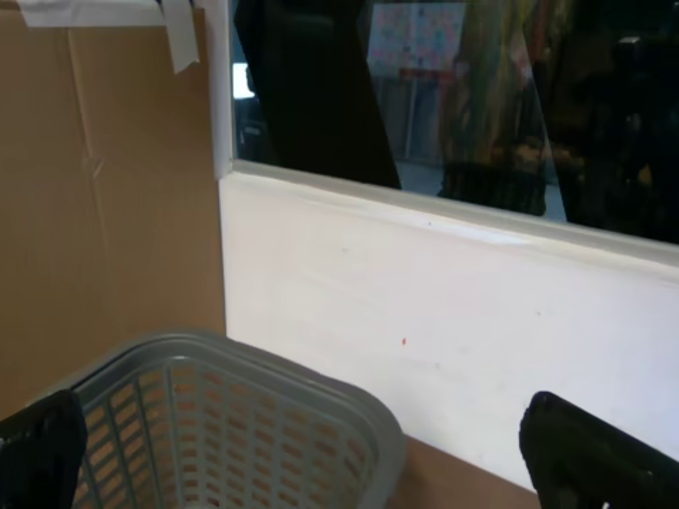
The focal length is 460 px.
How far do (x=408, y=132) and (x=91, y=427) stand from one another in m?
0.517

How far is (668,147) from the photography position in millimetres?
510

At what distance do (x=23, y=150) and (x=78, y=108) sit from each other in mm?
82

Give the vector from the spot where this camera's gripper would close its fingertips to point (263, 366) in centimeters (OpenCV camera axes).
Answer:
(-6.6, 7.7, 35.5)

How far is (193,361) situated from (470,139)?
43.1 cm

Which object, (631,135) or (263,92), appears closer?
(631,135)

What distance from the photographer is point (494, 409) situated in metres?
0.660

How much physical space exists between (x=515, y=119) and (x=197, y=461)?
558 mm

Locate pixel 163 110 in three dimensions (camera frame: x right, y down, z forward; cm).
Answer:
(-24.6, -20.0, 62.1)

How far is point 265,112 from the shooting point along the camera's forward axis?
0.732m

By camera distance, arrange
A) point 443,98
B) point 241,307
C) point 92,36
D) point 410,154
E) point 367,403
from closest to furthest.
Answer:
1. point 367,403
2. point 92,36
3. point 443,98
4. point 410,154
5. point 241,307

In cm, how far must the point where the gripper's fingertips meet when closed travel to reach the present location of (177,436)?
48.9

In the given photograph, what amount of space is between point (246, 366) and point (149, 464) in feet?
0.591

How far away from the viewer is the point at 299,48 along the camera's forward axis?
0.668 m

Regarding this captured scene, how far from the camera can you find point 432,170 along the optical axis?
63.6 cm

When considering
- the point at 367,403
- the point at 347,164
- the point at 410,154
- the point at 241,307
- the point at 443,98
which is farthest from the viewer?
the point at 241,307

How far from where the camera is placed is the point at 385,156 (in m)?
0.660

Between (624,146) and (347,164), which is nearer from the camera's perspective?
(624,146)

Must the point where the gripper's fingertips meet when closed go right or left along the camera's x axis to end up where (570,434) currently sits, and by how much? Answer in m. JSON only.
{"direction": "right", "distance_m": 0.048}

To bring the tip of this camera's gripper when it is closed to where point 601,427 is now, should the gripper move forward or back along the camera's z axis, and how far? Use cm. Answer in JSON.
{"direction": "back", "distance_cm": 1.8}

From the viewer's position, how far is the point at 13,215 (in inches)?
18.57

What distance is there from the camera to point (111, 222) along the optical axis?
1.926 feet

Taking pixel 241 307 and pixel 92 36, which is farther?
pixel 241 307

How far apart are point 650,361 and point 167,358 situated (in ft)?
1.768

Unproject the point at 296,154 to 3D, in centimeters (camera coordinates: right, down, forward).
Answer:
(-7.0, -15.9, 73.0)

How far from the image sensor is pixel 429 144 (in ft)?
2.058

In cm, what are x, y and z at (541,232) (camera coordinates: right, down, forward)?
(24.5, -2.7, 58.3)
